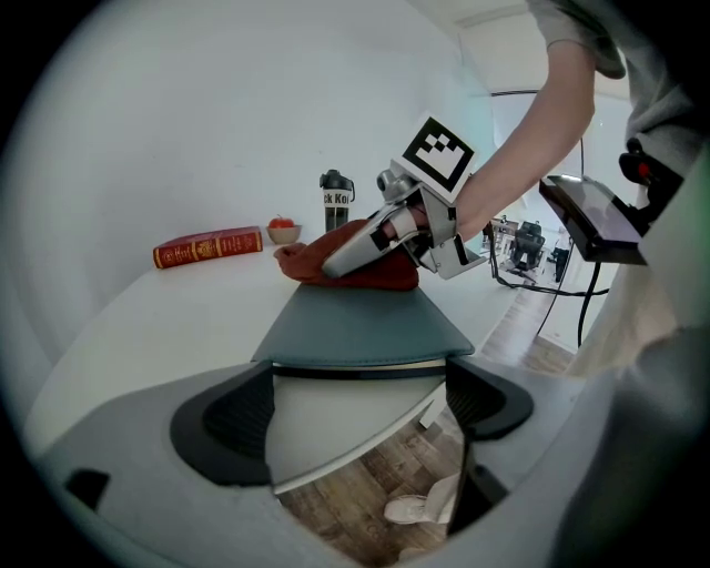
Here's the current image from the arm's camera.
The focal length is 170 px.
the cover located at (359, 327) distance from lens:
125 mm
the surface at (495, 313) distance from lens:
183 mm
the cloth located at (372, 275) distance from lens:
188 mm
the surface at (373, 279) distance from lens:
188 mm
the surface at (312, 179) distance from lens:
544 mm
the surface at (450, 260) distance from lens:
169 mm
